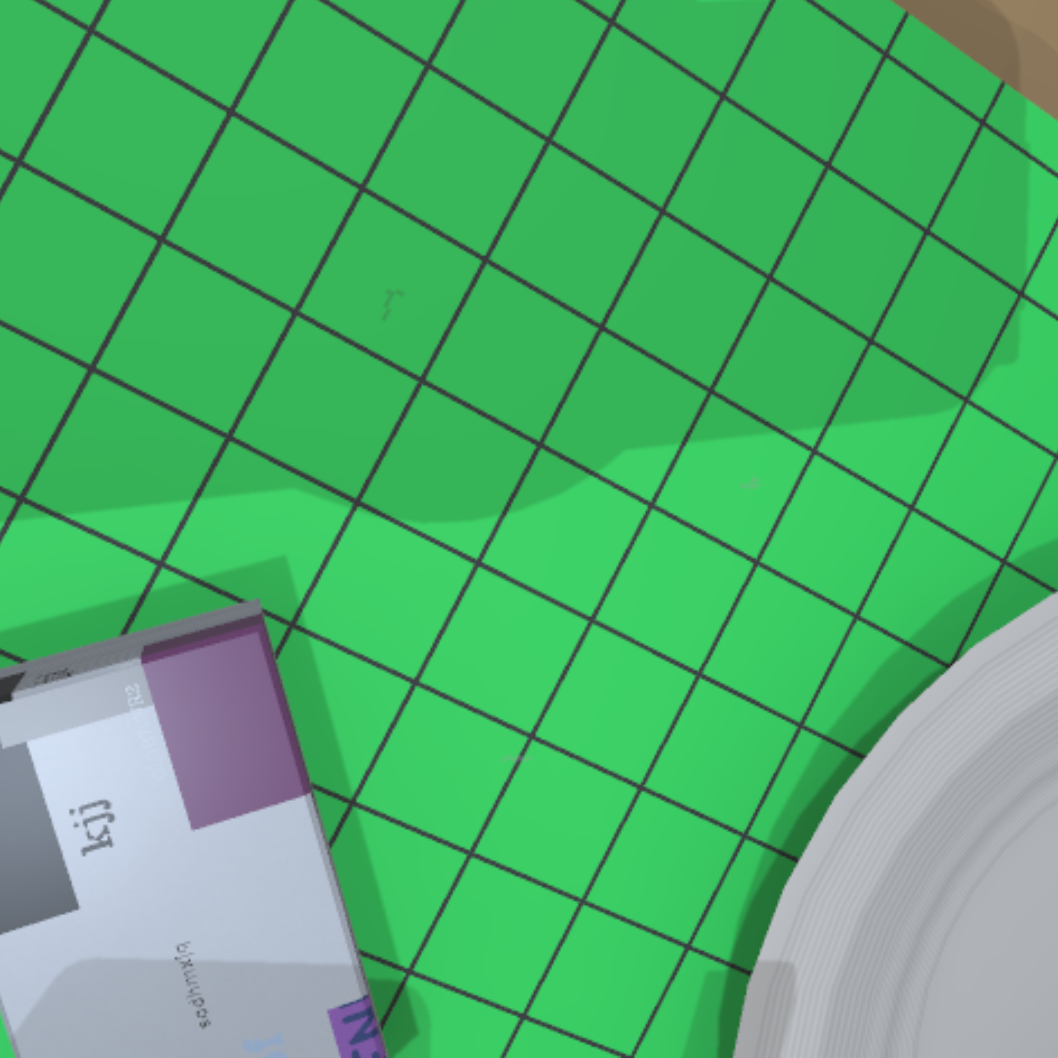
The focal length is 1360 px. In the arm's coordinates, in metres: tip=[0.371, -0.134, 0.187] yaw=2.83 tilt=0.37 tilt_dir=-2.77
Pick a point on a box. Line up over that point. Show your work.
Box: at (149, 850)
Spot straight below the gripper: (344, 582)
Offset right in the image ≈ -0.027 m
Offset up in the image ≈ -0.030 m
Image right, in the arm's axes = (cos(yaw), sin(yaw)) = (cos(2.83), sin(2.83)) = (-0.952, 0.307)
Image up, in the arm's axes = (-sin(yaw), cos(yaw)) = (-0.307, -0.952)
Move = offset right × image right + offset up × image up = -0.027 × (-0.952, 0.307) + (-0.030) × (-0.307, -0.952) = (0.035, 0.020) m
New position = tip + move = (0.371, -0.134) + (0.035, 0.020) = (0.406, -0.114) m
Length of the move = √(0.035² + 0.020²) = 0.040 m
Lined up to begin with (within 0.02 m)? 0.040 ≥ 0.02, so no
